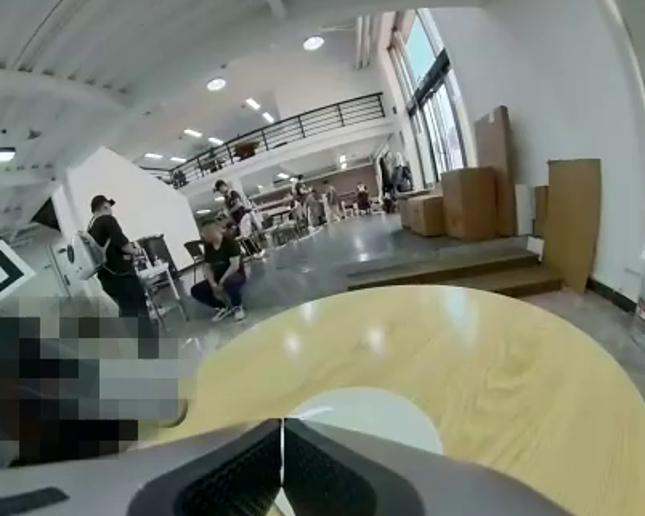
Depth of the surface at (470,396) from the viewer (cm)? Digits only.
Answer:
19.7
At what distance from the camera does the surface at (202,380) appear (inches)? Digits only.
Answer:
11.2
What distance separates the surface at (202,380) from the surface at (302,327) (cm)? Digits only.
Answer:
18.3
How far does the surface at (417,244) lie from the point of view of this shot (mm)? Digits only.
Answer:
2502
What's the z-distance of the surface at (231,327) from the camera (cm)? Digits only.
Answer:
224.2
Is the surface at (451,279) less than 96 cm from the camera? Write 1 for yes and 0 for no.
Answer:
0
